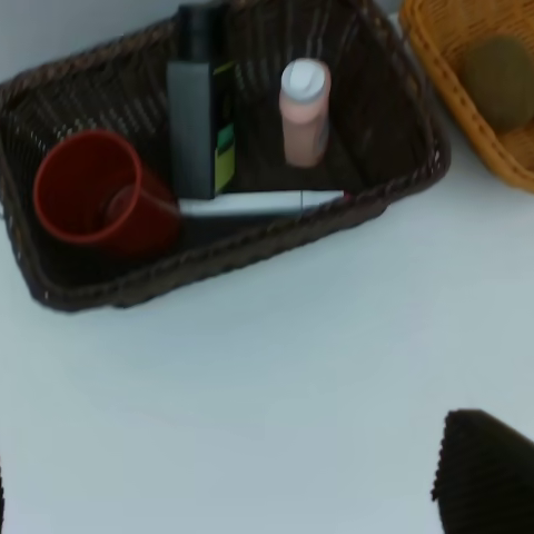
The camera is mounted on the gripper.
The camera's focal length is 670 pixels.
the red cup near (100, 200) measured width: 73 mm.
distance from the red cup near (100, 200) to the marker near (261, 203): 125 mm.
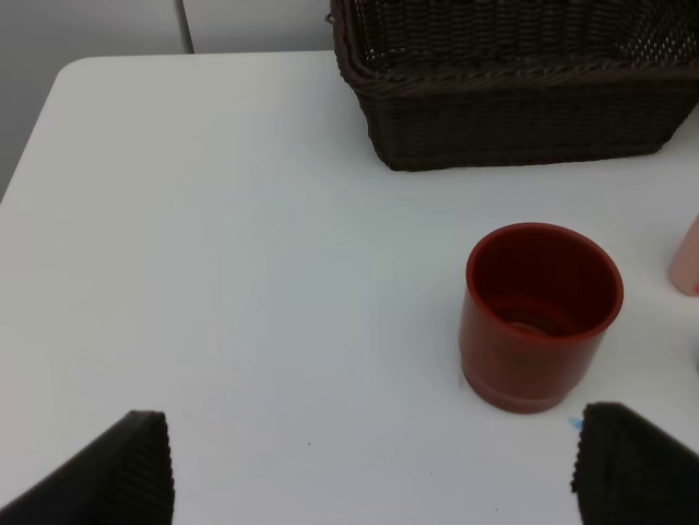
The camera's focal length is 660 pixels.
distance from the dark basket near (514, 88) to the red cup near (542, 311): 162 mm.
